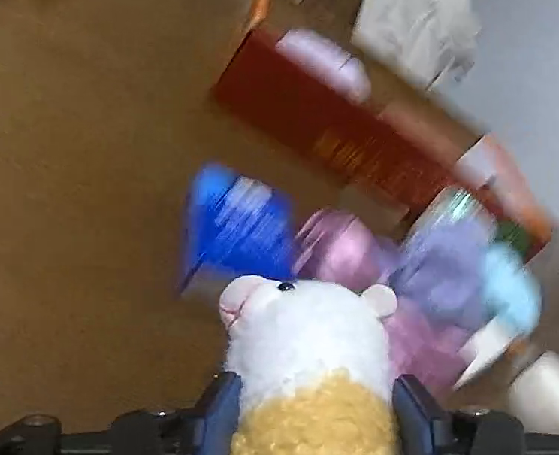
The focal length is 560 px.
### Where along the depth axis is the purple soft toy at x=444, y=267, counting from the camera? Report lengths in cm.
35.3 cm

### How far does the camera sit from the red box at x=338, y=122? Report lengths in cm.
42.5 cm

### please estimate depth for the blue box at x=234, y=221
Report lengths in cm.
27.8 cm

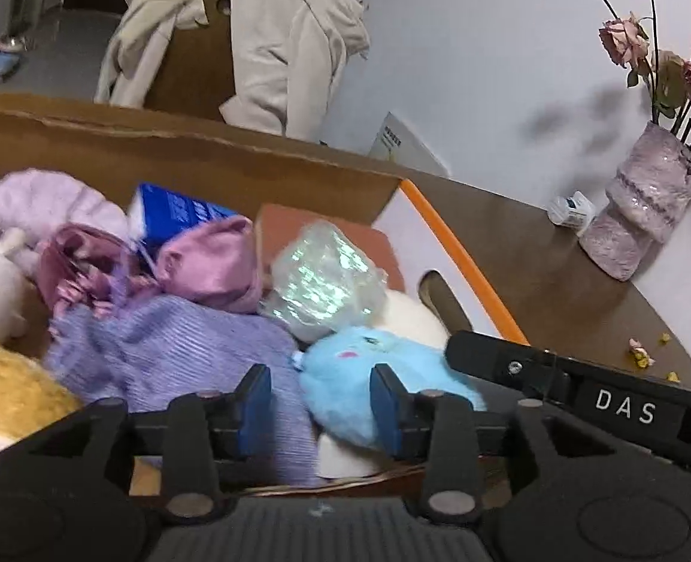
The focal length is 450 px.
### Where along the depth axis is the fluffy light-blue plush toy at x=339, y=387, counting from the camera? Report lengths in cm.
16.4 cm

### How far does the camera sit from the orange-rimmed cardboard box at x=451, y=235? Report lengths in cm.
29.6 cm

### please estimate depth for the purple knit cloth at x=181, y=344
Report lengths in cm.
17.1 cm

